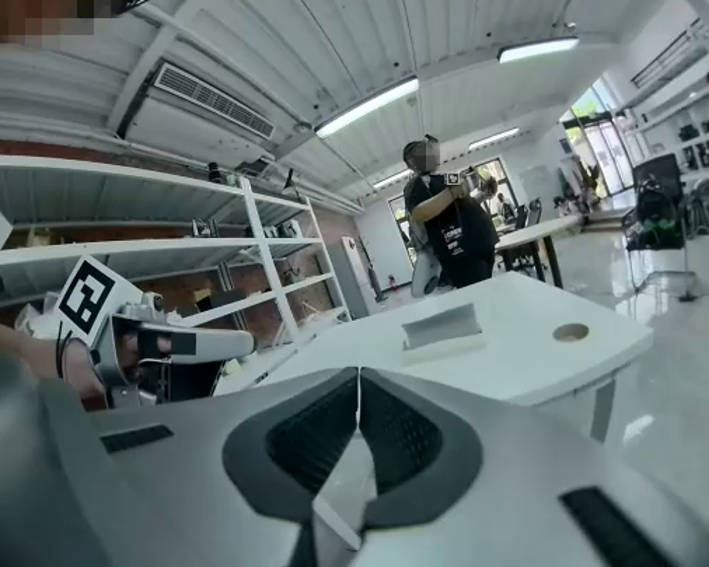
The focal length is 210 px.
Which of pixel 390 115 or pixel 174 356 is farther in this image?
pixel 390 115

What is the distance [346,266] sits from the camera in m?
3.302

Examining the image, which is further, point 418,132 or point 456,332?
point 418,132

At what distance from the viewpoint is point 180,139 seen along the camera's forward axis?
1.305m

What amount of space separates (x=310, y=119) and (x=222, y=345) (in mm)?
2922

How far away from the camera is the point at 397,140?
3241mm

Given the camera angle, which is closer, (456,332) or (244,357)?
(456,332)

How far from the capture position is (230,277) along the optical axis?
185.1 cm

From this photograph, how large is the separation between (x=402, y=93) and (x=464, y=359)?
245.6 cm

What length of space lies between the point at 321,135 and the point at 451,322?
2.384m

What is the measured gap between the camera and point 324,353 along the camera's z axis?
648 millimetres

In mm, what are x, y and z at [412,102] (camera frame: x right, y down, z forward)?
(807, -2504, 2286)

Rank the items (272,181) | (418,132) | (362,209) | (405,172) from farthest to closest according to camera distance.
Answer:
(362,209) > (405,172) > (418,132) > (272,181)

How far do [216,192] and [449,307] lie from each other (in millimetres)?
1676

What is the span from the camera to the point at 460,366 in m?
0.322

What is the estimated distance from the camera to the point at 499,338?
34.2cm

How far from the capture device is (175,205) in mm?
1231

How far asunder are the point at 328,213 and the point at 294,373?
445.7cm

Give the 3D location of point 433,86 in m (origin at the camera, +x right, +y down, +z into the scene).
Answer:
(1.035, -2.566, 1.989)

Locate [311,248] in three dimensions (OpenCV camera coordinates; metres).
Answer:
(-0.726, -0.589, 3.498)

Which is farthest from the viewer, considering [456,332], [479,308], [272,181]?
[272,181]

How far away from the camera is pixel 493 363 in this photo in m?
0.286

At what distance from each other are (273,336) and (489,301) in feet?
7.205
